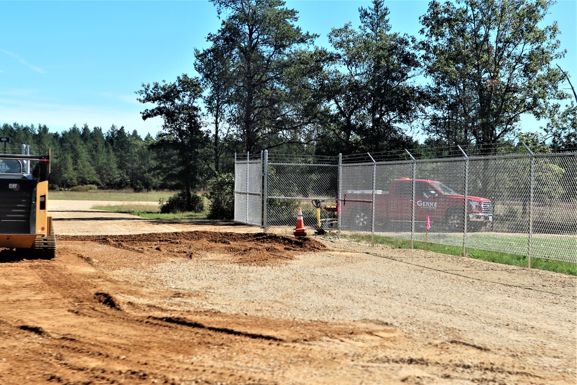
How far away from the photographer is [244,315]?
7078mm

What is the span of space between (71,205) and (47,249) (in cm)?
3339

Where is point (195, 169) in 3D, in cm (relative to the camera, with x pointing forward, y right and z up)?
(3625, -621, 151)

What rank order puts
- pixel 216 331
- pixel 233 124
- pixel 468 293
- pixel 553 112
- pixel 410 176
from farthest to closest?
pixel 233 124, pixel 553 112, pixel 410 176, pixel 468 293, pixel 216 331

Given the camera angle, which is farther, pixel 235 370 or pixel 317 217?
pixel 317 217

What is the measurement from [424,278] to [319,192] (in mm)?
13894

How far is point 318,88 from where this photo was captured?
108ft

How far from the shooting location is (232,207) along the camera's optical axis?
26.8m

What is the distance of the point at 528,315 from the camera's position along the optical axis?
7398 millimetres

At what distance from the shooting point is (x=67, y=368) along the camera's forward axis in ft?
16.5

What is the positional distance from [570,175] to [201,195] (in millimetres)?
30905

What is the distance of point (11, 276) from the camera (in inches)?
392

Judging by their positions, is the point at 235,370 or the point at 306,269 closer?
the point at 235,370

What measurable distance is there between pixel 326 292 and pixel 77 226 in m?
16.0

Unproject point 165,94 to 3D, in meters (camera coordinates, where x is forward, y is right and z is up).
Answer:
(37.50, -8.50, 6.80)

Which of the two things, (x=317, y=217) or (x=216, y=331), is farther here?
(x=317, y=217)

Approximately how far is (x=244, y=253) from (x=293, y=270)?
259cm

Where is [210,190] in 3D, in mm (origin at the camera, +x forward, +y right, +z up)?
(29312, -4236, 125)

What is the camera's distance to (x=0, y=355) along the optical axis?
5.41 metres

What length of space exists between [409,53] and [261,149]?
1042 centimetres

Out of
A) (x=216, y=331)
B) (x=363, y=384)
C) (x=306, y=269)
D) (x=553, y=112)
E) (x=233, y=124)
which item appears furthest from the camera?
(x=233, y=124)

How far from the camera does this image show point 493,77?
27500mm

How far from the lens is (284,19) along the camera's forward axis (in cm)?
3052
